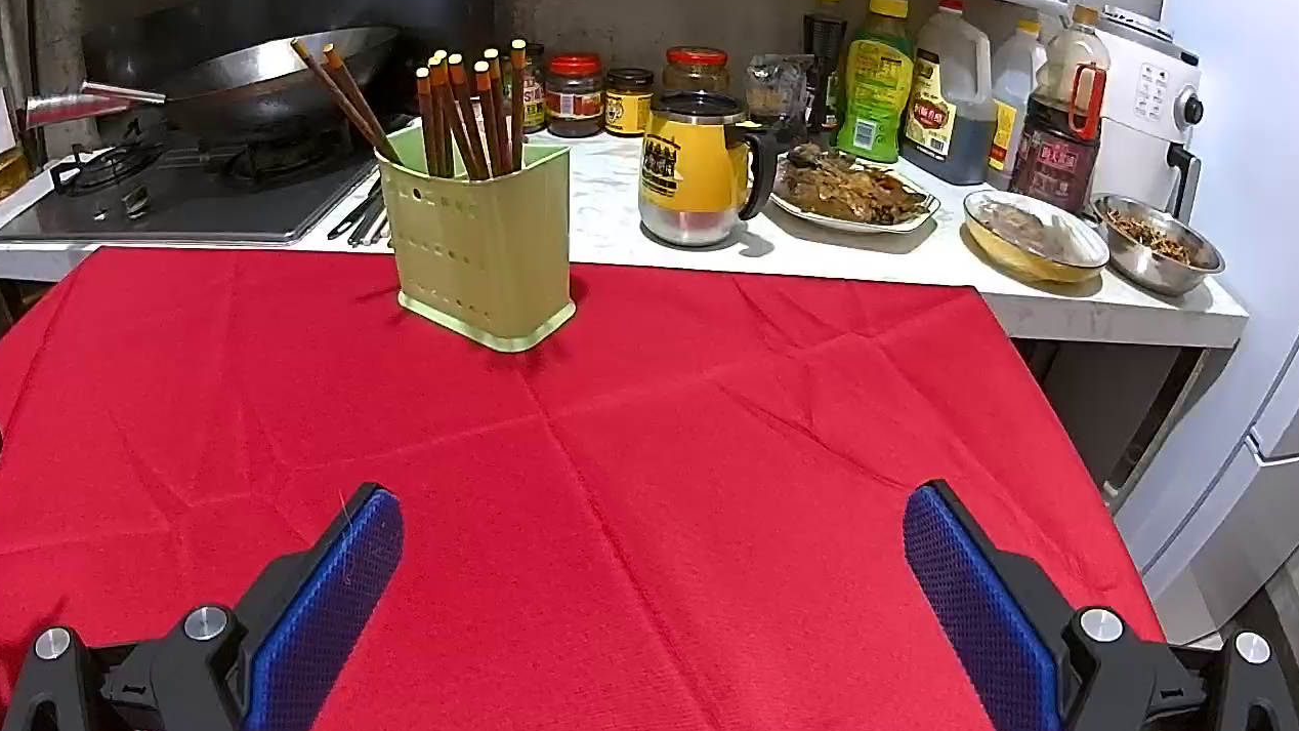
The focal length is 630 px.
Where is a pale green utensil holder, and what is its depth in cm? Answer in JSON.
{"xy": [479, 254], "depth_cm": 41.3}
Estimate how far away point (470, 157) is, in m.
0.36
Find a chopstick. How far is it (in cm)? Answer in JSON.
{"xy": [486, 74], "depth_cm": 29.8}
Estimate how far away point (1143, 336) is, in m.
0.58
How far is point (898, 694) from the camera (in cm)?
24.1
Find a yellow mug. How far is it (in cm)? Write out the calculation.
Pixel: (702, 185)
Edges: (703, 245), (713, 93)
Size in the image = √((713 - 703)² + (245 - 93)²) = 152 px
Real size ≈ 14.3 cm
Depth = focal length × real size / size in the image = 630 × 14.3 / 152 = 59.3 cm
